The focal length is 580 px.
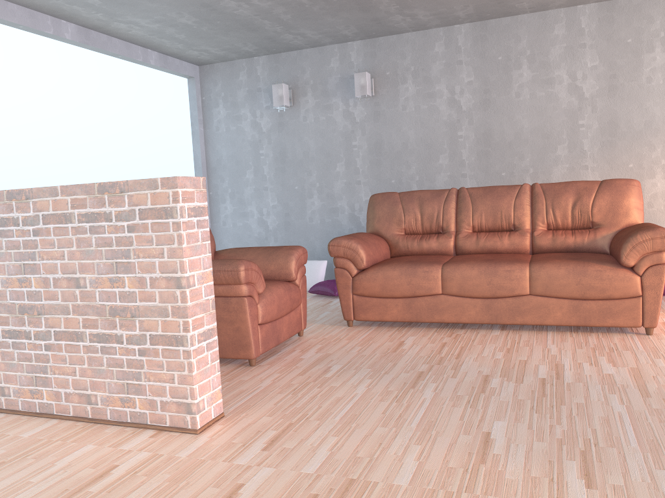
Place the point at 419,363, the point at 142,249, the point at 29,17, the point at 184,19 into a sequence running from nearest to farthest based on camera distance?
the point at 142,249, the point at 419,363, the point at 29,17, the point at 184,19

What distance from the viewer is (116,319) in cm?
246

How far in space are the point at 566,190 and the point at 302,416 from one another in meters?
2.82

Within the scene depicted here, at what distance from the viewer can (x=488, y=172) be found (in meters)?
5.38

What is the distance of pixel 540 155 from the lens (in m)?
5.20

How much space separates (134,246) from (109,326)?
0.39 m

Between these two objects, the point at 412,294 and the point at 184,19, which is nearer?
the point at 412,294

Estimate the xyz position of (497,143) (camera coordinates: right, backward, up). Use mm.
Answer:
(1520, -5319, 975)

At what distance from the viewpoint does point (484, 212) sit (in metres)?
4.41

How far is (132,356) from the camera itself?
8.04 ft

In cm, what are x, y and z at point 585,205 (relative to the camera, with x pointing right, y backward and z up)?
(183, -416, 31)

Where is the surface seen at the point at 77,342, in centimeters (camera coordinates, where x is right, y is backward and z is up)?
(-113, -255, -42)

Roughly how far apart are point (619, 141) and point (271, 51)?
3.42 m

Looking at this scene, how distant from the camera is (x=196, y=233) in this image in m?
2.39

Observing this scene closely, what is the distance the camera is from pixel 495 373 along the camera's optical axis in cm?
292

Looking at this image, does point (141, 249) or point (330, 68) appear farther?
point (330, 68)

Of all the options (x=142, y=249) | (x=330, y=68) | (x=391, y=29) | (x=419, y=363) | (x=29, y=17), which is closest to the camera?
(x=142, y=249)

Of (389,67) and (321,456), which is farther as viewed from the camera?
(389,67)

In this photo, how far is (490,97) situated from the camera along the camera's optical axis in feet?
17.4

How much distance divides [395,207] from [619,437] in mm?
2823

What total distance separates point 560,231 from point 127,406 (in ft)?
10.4

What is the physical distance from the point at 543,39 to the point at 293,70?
2421 millimetres

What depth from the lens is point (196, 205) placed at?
2.39 m
